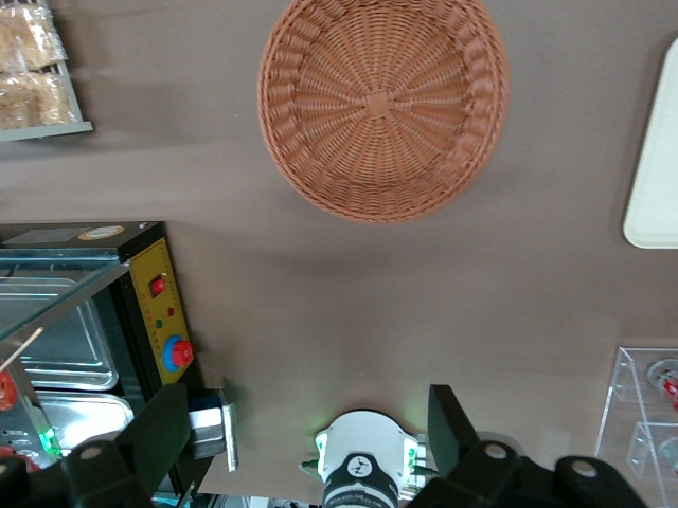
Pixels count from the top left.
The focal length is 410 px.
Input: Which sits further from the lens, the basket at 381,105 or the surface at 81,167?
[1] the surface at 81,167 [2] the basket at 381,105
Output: [1]
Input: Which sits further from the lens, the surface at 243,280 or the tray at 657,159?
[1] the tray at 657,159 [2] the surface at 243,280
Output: [2]
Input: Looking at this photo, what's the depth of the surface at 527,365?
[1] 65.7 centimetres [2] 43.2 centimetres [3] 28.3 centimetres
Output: [1]
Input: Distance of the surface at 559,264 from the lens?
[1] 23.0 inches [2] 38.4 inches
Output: [1]
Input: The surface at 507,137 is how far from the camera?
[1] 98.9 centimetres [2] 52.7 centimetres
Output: [2]
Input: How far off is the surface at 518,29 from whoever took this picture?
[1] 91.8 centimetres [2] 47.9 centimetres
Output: [2]
